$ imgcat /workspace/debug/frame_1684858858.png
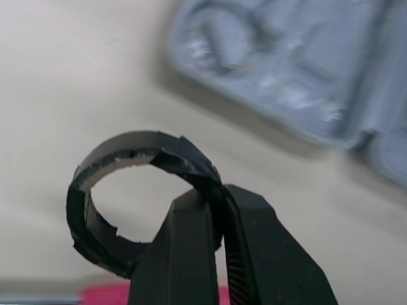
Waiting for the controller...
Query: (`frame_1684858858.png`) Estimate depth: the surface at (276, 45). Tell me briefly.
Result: About 19.7 centimetres from the camera.
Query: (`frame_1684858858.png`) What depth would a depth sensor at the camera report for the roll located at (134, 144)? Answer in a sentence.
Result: The depth is 8.6 centimetres.
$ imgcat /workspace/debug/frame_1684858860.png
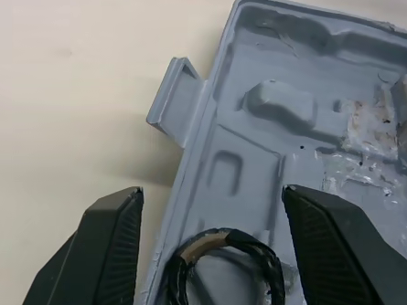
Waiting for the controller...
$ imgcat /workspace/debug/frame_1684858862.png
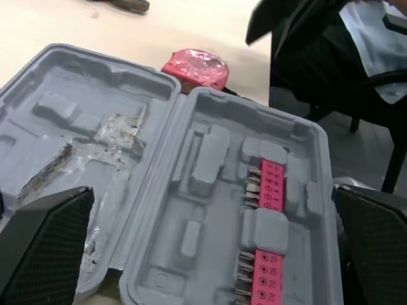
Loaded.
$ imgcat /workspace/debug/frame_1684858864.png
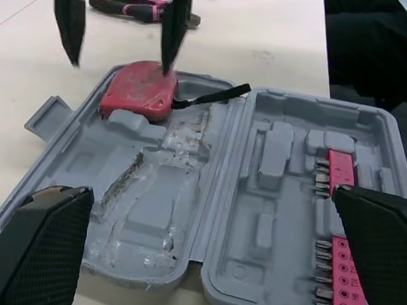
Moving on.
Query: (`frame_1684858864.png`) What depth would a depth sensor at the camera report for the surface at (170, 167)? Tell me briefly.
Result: Somewhere near 26.0 centimetres.
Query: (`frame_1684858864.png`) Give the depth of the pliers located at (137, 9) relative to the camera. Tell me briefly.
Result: Approximately 45.6 centimetres.
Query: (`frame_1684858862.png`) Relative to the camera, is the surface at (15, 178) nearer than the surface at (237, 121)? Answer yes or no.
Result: Yes.
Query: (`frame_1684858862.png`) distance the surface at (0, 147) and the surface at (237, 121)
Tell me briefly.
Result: About 18.4 centimetres apart.
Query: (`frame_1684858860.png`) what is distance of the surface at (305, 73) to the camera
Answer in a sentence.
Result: It's 20.9 centimetres away.
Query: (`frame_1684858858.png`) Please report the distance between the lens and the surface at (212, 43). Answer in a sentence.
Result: I'd estimate 18.6 centimetres.
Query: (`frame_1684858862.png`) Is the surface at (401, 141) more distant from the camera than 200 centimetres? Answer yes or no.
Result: No.
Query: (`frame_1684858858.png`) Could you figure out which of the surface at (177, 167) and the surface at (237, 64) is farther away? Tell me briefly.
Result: The surface at (237, 64), by depth.
